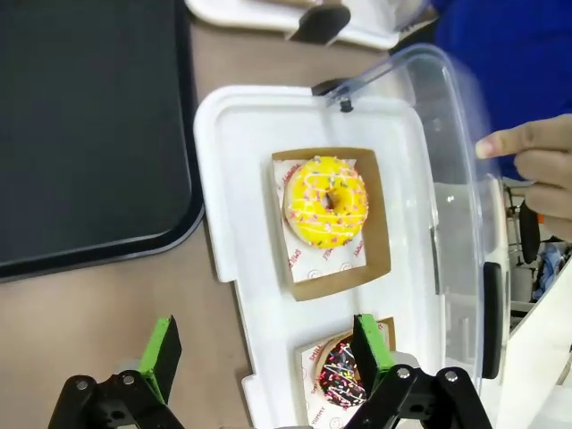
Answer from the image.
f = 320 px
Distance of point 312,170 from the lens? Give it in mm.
approximately 311 millimetres

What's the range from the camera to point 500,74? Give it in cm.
approximately 38.6 centimetres

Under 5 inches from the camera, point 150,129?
no

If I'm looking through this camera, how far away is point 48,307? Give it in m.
approximately 0.227 metres

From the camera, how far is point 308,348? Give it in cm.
approximately 32.0 centimetres

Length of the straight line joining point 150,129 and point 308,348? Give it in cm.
approximately 26.9 centimetres

